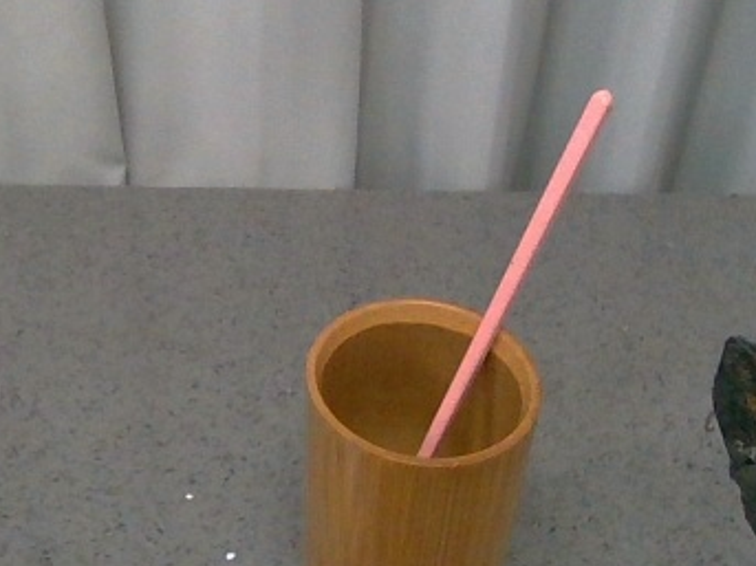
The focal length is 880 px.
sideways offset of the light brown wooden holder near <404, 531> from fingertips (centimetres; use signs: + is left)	-3.9
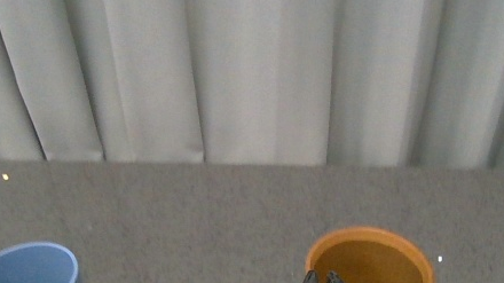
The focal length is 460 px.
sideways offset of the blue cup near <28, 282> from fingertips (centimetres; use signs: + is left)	18.9
